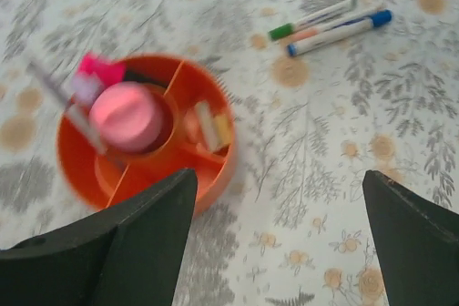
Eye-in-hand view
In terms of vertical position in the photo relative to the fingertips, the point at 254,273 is further down.
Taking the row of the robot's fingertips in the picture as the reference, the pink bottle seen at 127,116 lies above it.
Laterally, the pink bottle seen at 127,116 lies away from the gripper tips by 10.4 cm to the left.
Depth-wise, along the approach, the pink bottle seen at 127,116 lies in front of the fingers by 8.1 cm.
